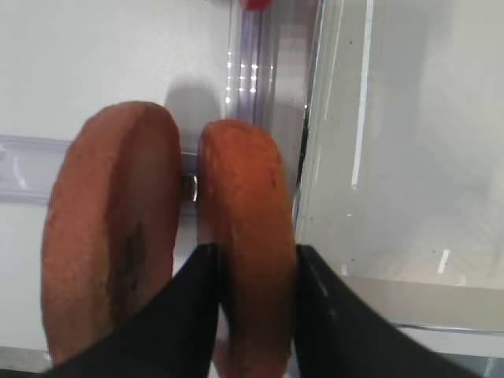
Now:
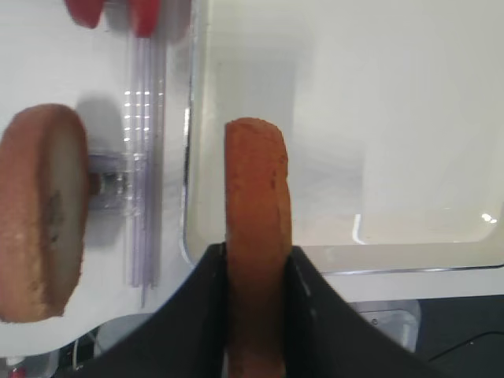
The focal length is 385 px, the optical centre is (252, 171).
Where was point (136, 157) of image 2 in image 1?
hidden
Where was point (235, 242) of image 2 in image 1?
moved
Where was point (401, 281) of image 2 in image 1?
out of view
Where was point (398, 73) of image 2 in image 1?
out of view
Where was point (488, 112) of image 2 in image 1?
out of view
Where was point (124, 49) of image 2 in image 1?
[227, 19]
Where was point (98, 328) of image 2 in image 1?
hidden
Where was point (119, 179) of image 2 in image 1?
hidden
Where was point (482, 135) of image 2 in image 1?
out of view
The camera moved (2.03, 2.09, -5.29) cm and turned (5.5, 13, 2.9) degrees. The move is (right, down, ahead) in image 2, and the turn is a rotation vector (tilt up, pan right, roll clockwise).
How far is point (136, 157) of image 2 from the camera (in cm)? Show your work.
In image 1: hidden, so can't triangulate
Estimated depth ≈ 23.1 cm
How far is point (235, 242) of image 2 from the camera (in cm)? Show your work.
In image 1: it moved, so can't triangulate
Estimated depth ≈ 9.7 cm
